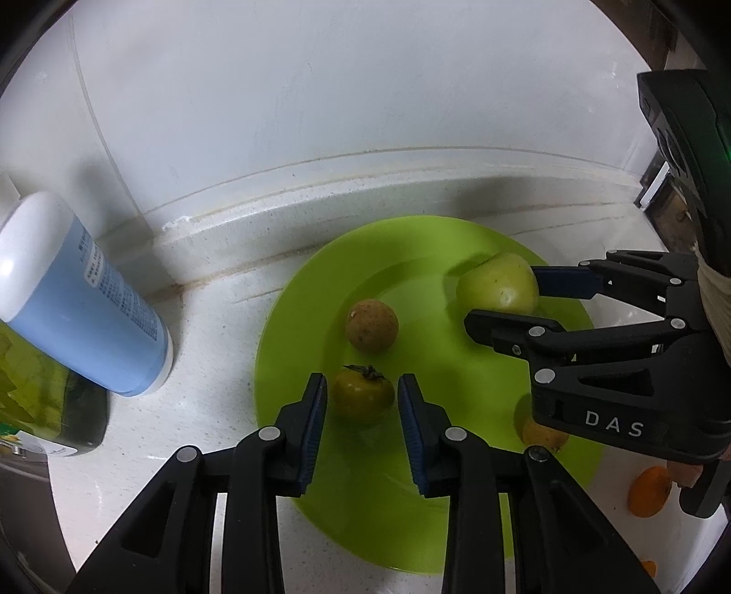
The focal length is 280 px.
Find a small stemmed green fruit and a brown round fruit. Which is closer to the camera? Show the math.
Small stemmed green fruit: pixel (362, 394), depth ≈ 11.0 cm
Brown round fruit: pixel (371, 326), depth ≈ 13.6 cm
Compare the depths: 11.0 < 13.6
Closer to the camera: small stemmed green fruit
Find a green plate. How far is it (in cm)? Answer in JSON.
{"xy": [320, 283], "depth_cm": 15.9}
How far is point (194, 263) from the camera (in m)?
0.166
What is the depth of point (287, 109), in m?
0.119
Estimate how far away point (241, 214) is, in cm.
15.5
